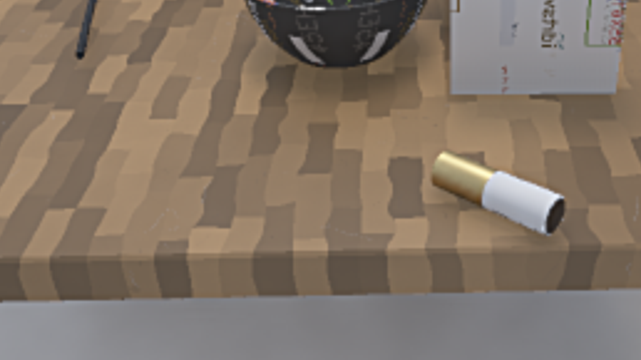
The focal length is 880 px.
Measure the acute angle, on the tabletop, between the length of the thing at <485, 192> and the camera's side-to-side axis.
44°.

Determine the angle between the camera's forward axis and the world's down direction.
55°.

